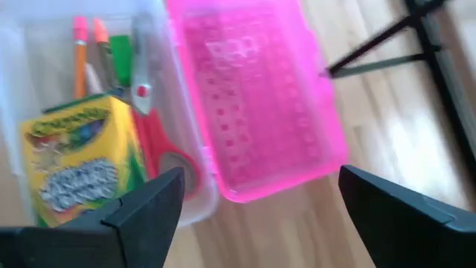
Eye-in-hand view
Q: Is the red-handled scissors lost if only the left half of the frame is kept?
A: no
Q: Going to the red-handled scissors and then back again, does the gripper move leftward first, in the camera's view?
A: yes
